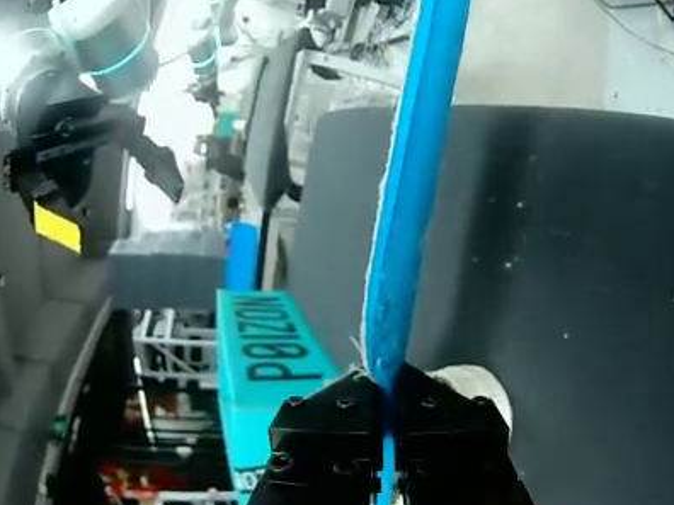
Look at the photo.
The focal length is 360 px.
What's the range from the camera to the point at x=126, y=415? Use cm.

~301.3cm

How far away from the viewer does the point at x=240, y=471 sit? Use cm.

~40.2cm

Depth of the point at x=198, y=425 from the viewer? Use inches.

~132.4in

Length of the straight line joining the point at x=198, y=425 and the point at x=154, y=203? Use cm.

~304.1cm

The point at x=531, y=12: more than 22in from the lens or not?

yes

